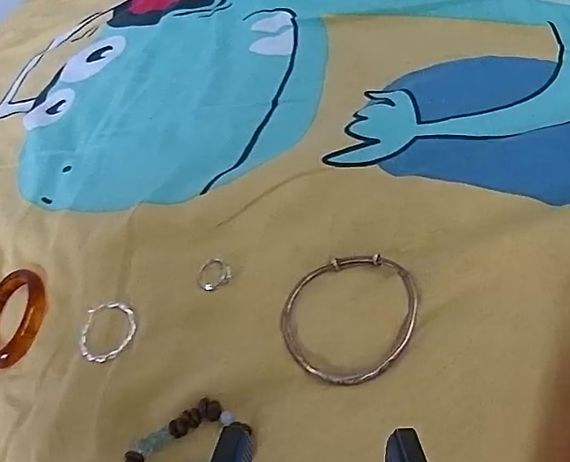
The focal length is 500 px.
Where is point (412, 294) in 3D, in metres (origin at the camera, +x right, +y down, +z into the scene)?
(0.061, 0.030, 0.235)

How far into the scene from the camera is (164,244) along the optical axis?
30.8cm

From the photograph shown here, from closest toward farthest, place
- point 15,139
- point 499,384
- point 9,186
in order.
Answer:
point 499,384, point 9,186, point 15,139

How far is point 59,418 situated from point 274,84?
27.8 cm

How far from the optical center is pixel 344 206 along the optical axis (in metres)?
0.28

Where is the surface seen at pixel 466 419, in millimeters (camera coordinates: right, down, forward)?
(77, 78, 191)

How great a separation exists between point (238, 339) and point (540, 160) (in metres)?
0.19

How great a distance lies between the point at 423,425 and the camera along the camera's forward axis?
0.20 m

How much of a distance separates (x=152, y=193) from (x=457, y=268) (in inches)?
8.22

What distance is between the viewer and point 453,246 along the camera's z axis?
0.24 metres

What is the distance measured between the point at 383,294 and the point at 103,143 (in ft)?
0.93

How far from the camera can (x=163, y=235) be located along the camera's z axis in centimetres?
31.1

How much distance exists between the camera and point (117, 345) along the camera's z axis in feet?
0.91

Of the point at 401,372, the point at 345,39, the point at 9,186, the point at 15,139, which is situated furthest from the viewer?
the point at 15,139

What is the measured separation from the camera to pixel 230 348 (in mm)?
254

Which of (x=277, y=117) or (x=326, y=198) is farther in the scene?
(x=277, y=117)

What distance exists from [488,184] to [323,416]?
150 mm

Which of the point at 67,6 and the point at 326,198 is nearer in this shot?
the point at 326,198

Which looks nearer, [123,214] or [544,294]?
[544,294]

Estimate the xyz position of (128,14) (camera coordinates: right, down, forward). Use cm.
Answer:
(-20.2, -28.6, 58.7)

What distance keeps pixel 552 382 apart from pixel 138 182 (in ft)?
0.96

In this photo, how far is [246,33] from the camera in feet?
1.46

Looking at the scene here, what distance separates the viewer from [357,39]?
0.38 meters
